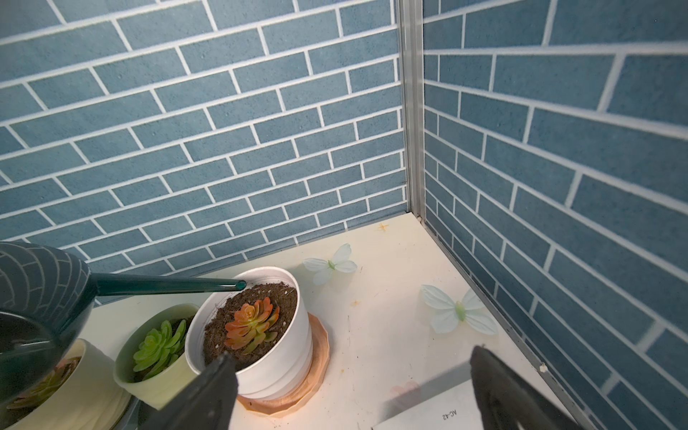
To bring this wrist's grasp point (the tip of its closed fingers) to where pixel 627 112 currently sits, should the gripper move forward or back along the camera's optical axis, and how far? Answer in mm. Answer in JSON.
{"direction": "forward", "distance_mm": 77}

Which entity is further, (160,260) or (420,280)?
(160,260)

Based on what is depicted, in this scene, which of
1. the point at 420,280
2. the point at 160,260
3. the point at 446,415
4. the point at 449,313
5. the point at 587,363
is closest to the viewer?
the point at 446,415

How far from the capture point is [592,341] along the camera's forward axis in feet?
0.812

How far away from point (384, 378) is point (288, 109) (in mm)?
430

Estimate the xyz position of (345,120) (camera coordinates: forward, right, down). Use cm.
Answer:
(47.3, -0.4, -18.6)

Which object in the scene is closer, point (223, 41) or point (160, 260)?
point (223, 41)

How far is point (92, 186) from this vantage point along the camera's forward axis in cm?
42.8

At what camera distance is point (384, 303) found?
15.64 inches

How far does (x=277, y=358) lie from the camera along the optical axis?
0.816 ft

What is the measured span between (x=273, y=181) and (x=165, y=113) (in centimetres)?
20.2

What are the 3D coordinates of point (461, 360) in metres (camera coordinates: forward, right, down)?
(0.311, 0.147, 0.165)

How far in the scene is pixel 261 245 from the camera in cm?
57.0

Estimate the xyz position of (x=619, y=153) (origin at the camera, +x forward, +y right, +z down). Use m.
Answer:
(0.183, 0.207, -0.049)

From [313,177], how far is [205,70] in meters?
0.244

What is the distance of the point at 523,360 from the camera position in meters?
0.296

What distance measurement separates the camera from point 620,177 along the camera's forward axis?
186 millimetres

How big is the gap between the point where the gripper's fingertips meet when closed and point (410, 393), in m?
0.256

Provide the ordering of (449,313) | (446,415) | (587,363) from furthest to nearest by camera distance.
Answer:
(449,313) → (587,363) → (446,415)

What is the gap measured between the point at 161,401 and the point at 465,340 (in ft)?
1.276

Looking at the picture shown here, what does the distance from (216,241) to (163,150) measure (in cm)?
19.6

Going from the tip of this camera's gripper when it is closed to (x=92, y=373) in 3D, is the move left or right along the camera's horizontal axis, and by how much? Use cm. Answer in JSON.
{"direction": "left", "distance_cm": 31.9}

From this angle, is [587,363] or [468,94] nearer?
[587,363]

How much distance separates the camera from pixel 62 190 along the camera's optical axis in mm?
421

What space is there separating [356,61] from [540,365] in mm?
524

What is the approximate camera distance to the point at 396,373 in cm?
31.4

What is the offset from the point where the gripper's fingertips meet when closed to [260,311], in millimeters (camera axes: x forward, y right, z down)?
(196, -106, 48)
